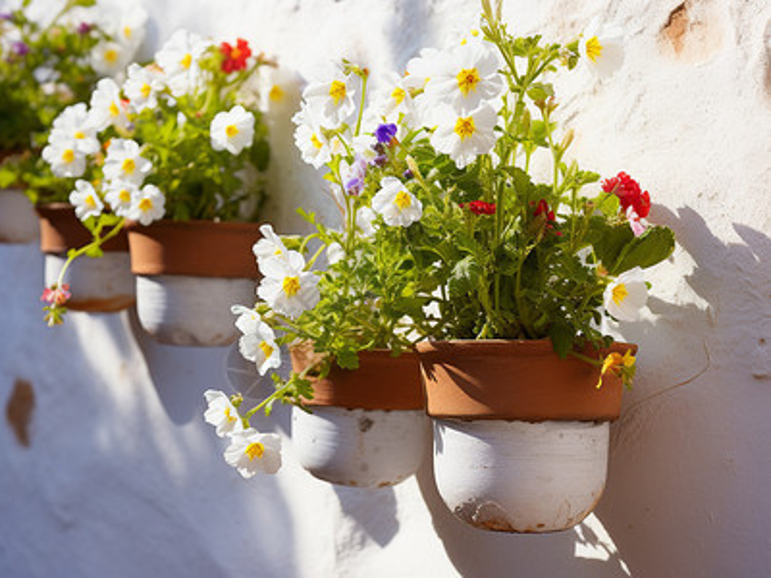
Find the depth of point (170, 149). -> about 1.614 m
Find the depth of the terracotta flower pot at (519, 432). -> about 1.207 m
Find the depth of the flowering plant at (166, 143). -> about 1.617 m
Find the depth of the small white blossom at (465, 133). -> about 1.154 m
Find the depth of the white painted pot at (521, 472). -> about 1.205 m
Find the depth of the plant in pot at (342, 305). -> about 1.289 m
